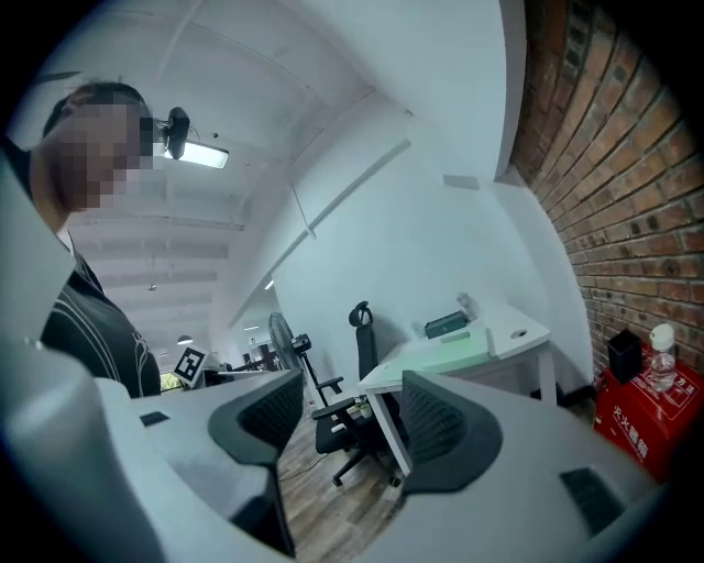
In the real scene, the spot at pixel (226, 252) and the box near (449, 323) are separated by 15 ft, point to point.
The spot at pixel (276, 152) sits 6 ft from the camera.
From where the picture was taken, the box near (449, 323) is about 3 ft away.
Seen from the camera, the spot at pixel (366, 208) lies at a depth of 4 ft.
Along the depth axis, the spot at pixel (226, 252) lies beyond the spot at pixel (389, 198) by 7 ft.
From where the picture was taken, the spot at pixel (289, 251) is about 6 ft away.
Going straight from the spot at pixel (389, 198) to the spot at pixel (276, 152) covers 6 ft.
In this image, the depth of the spot at pixel (381, 140) is roughly 4 ft.
